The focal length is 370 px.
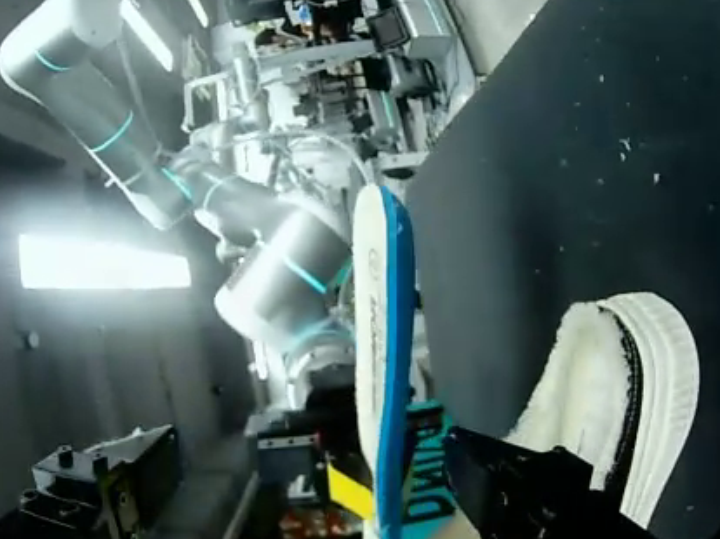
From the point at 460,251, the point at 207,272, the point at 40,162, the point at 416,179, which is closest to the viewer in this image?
the point at 460,251

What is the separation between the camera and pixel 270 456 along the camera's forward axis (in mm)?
229

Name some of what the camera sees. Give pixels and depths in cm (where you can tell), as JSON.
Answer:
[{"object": "sneaker", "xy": [621, 400]}, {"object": "blue underside", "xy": [383, 400], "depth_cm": 12.5}]

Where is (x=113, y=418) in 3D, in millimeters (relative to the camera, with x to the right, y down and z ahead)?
(-2115, 1266, 2477)

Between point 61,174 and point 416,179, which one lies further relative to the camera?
point 61,174

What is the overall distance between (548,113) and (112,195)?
11.337 ft

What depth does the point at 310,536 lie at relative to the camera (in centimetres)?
349.7

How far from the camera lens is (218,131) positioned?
4.197 feet

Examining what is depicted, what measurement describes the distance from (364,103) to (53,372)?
344.3cm

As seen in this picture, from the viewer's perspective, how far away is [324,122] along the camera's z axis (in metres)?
3.85

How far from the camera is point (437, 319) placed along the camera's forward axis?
1.963 feet

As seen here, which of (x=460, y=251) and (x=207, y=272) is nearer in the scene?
(x=460, y=251)

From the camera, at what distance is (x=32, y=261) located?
138.1 centimetres

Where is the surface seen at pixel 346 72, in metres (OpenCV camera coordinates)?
(-0.073, -2.062, 3.449)

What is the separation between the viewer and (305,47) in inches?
73.48

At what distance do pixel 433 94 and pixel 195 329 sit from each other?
4140 millimetres

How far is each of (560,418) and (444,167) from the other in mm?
336

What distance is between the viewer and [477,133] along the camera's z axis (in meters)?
0.32
